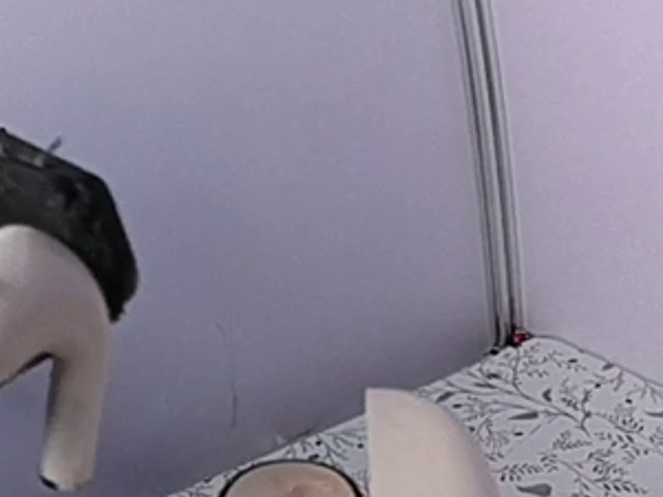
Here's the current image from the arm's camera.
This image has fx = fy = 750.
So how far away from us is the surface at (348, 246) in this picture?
Close to 32.0 in.
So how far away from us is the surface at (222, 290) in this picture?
Close to 29.6 in.
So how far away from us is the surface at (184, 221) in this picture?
Close to 28.3 in.
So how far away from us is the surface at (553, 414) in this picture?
Close to 28.2 in.
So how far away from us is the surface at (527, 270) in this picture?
Close to 34.8 in.
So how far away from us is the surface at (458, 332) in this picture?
Close to 35.9 in.
